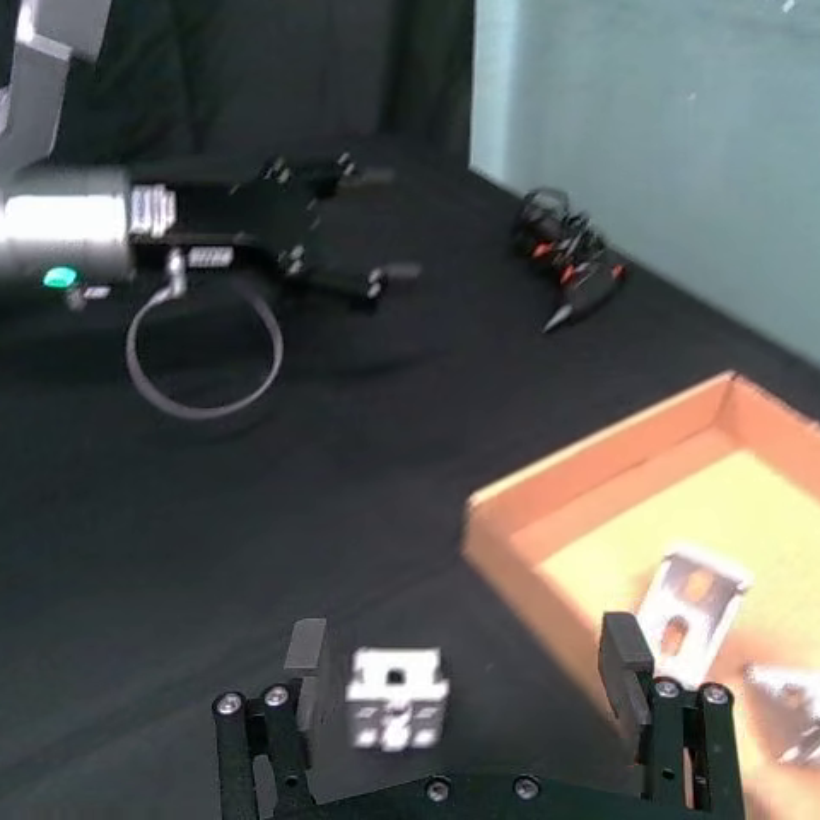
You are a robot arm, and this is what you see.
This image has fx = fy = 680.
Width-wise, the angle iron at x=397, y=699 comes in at 1.4 inches.
